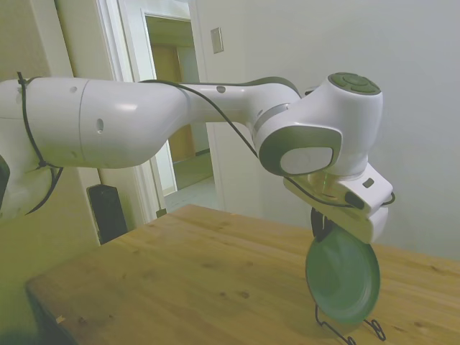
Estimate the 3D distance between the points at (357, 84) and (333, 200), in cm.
20.6
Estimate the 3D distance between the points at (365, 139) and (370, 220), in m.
0.129
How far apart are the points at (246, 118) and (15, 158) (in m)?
0.301
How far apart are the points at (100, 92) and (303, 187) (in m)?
0.371
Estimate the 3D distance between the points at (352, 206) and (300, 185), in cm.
11.5
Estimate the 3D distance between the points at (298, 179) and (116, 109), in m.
0.346
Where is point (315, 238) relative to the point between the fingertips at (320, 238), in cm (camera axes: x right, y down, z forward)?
-1.1, -0.3, -0.7
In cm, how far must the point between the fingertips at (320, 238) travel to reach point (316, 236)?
2.0
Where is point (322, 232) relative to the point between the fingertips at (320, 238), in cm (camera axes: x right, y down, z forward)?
-0.7, -2.1, -3.4
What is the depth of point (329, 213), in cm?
50.1
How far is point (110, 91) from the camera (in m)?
0.312
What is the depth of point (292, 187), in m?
0.553
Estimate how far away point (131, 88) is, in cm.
32.9
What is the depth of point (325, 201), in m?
0.494
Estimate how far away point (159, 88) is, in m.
0.362
